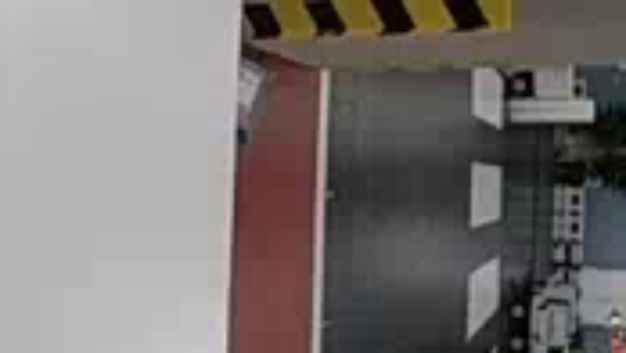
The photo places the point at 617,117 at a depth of 13.80 meters.
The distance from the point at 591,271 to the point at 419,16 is 13.04 meters.
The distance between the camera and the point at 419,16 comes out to 2.04 meters.
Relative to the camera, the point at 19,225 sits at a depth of 0.30 meters.
